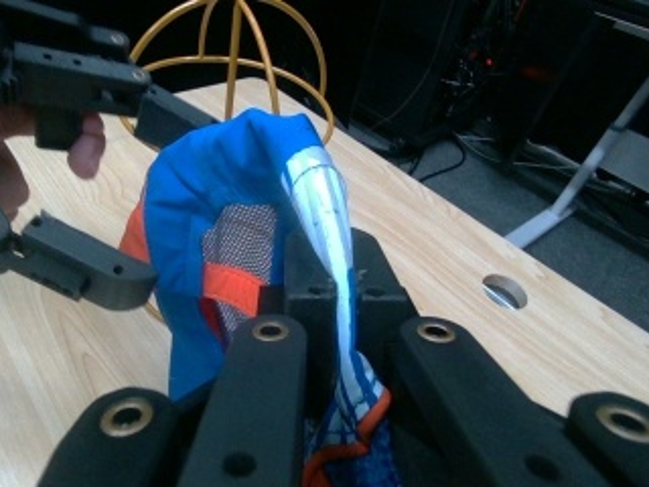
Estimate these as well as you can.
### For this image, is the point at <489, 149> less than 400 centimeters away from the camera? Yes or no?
yes

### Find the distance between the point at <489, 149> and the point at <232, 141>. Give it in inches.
Straight line: 84.1 inches.

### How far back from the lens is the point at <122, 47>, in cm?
19.1 centimeters or so.

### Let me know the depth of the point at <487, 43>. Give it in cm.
It's 192.1 centimeters away.

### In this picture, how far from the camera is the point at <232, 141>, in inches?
4.6 inches from the camera.

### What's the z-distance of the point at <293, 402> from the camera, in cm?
About 5.7 centimeters.

